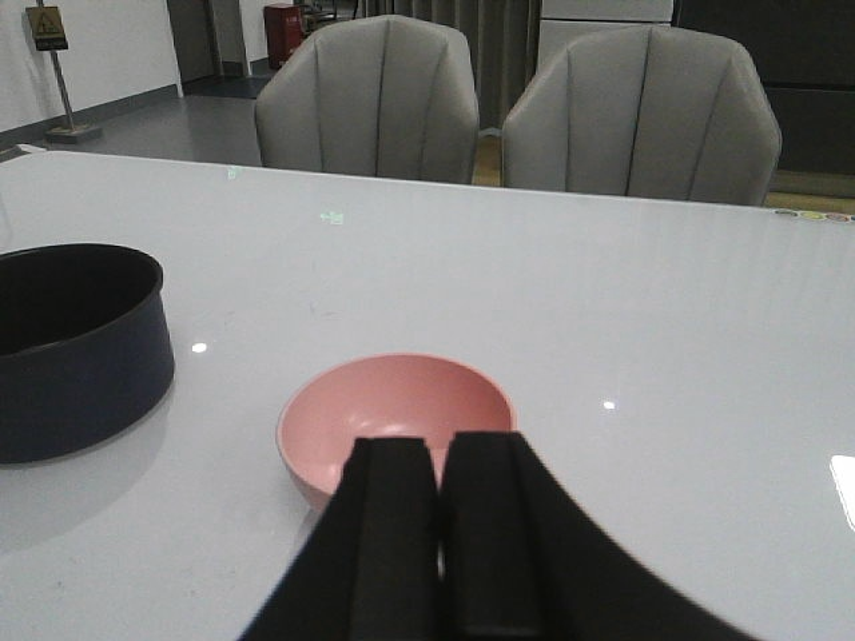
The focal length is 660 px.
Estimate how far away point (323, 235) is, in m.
0.761
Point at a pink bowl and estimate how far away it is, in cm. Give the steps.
Pixel: (388, 394)
Edges: (279, 450), (501, 392)
Size in the image = √((501 - 279)² + (450 - 392)²) = 229 px
True size ≈ 13.7 cm
Distance = focal length · true size / size in the image = 660 · 13.7 / 229 = 39.5 cm
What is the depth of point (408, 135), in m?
1.376
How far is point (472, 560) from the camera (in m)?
0.086
